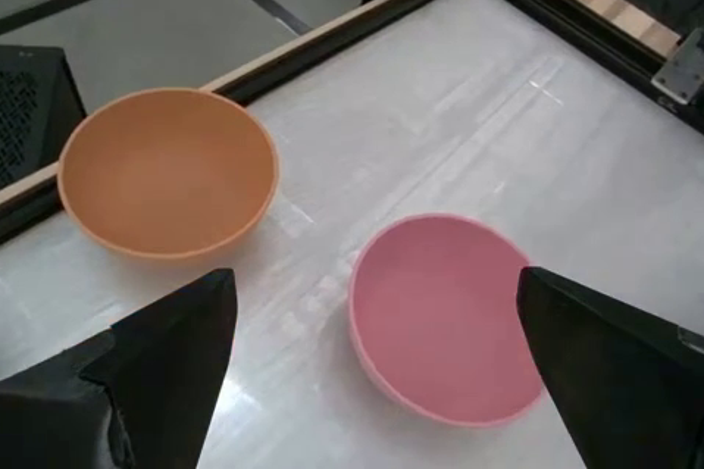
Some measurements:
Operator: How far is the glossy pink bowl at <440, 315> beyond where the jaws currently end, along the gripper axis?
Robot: Approximately 22.6 cm.
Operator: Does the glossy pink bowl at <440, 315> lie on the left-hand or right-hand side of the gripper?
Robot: Right.
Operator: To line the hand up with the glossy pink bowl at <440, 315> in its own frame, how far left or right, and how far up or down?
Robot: 7.3 cm right / 15.2 cm down.
